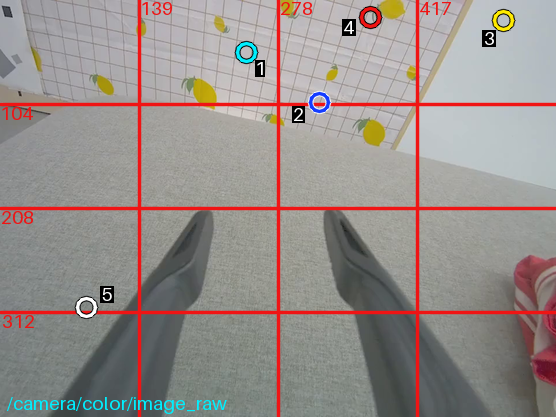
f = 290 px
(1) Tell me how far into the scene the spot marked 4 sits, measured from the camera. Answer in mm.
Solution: 759
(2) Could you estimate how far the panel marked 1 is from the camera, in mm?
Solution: 813
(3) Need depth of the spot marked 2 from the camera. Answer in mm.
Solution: 909
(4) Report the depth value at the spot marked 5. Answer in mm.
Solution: 174
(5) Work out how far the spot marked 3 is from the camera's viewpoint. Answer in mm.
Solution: 904
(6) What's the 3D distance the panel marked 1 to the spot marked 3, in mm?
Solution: 845
